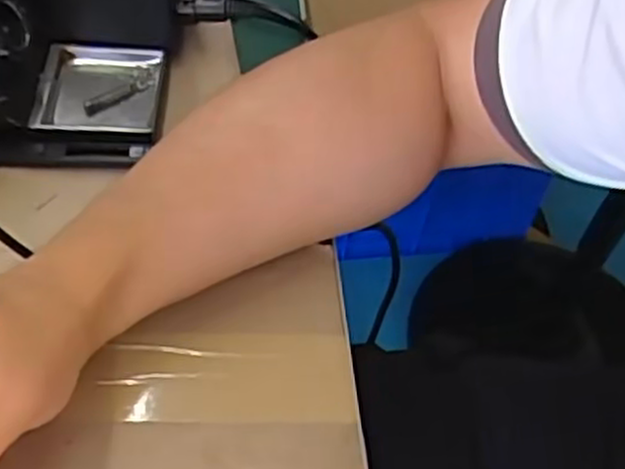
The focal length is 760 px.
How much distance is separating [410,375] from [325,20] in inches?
17.44

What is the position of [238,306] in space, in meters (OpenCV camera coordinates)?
(-0.037, 0.036, 0.369)

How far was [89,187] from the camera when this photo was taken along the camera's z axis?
0.405 metres

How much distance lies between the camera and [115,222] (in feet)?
1.020

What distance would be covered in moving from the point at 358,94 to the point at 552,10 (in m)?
0.092

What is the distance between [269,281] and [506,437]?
233 mm

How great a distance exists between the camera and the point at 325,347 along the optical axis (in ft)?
1.182

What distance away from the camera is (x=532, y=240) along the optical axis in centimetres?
131.3

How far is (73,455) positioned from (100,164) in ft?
0.545

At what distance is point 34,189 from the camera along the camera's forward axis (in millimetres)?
406

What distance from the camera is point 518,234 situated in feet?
4.296

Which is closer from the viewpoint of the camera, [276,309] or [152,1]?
[276,309]

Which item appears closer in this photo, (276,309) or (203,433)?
(203,433)

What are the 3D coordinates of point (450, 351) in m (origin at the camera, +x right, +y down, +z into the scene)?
(0.104, 0.090, 0.580)

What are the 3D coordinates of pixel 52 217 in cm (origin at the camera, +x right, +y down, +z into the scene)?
(-13.8, -0.9, 39.4)

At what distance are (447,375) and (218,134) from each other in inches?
11.29

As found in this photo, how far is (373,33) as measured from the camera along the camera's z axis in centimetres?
39.3

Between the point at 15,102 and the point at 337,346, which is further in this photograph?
the point at 15,102

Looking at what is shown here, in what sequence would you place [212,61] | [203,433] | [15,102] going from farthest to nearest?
[212,61]
[15,102]
[203,433]

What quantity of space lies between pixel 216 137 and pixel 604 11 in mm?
170

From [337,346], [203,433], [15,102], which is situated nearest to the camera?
[203,433]

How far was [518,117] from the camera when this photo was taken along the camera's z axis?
14.16 inches

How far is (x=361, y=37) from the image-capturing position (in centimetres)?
39.2
